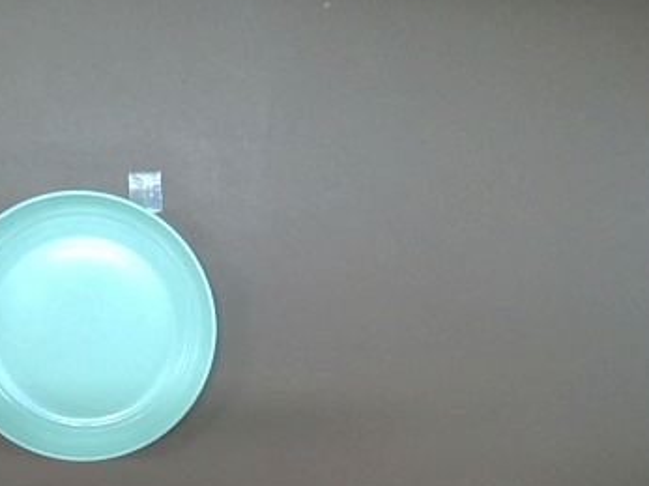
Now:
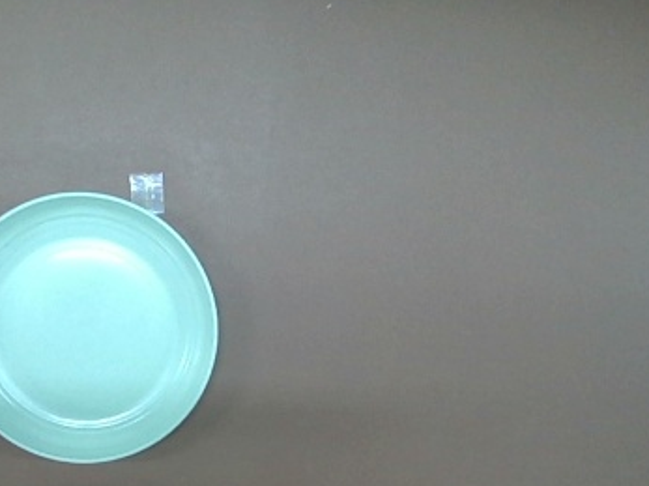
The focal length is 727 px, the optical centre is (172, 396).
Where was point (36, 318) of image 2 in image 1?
[35, 317]
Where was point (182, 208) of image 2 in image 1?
[180, 206]
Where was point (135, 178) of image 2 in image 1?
[134, 176]
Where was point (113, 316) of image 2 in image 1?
[111, 315]
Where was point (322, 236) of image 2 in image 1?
[320, 234]
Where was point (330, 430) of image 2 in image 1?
[328, 428]
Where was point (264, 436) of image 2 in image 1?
[263, 434]
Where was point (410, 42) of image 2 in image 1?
[407, 40]
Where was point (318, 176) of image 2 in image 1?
[316, 174]
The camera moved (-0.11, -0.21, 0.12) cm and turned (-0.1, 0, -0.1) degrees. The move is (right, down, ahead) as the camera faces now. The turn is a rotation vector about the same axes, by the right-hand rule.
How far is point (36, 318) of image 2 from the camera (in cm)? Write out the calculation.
In image 1: (35, 317)
Lens distortion: small
Without the rotation = (35, 317) rotated by (0.1, 0, 0.1) degrees = (35, 315)
Parallax in y = 315 - 318 = -3 px, too small to triangulate
Depth ≈ 54.7 cm
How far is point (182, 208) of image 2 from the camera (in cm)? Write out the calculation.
In image 1: (180, 206)
Lens distortion: small
Without the rotation = (180, 206) rotated by (0.1, 0, 0.1) degrees = (180, 205)
Parallax in y = 205 - 208 = -3 px, too small to triangulate
Depth ≈ 54.3 cm
